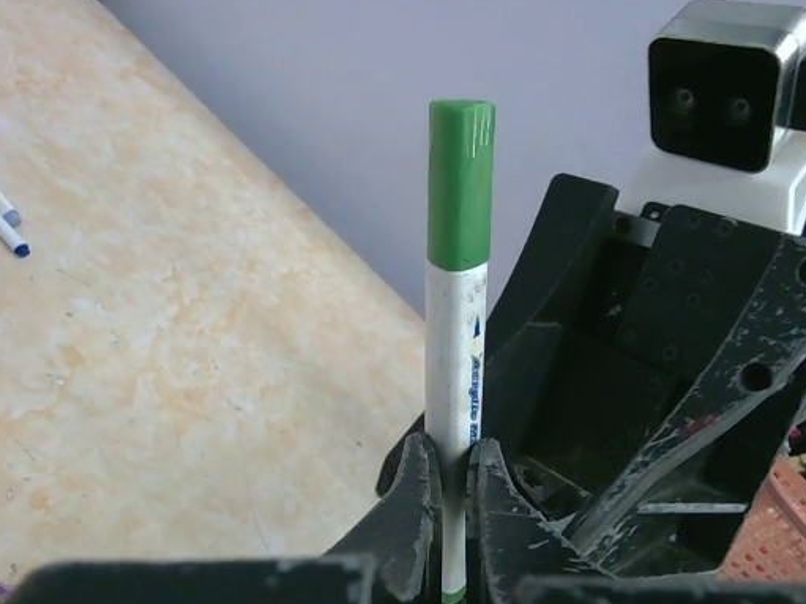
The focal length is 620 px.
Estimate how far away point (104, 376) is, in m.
0.419
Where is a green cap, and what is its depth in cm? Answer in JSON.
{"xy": [459, 174], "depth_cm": 10.9}
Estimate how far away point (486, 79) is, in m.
0.724
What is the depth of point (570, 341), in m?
0.212
